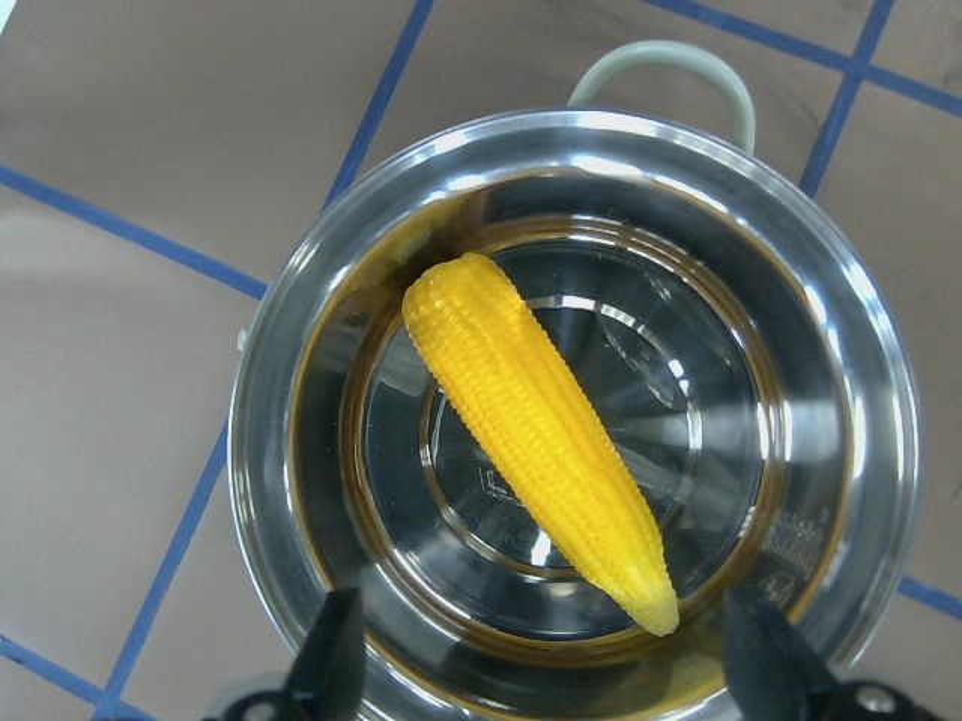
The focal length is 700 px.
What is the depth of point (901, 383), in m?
0.230
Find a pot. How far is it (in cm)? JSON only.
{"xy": [719, 323], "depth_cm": 30.5}
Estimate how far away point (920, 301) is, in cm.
36.2
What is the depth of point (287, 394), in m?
0.263
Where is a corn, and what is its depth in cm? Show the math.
Position in the image: (508, 383)
Edges: (433, 268), (671, 631)
Size in the image = sqrt((671 - 433)^2 + (631 - 268)^2) = 434 px
Physical size ≈ 17.9 cm
Depth = focal length * physical size / size in the image = 700 * 17.9 / 434 = 28.9 cm
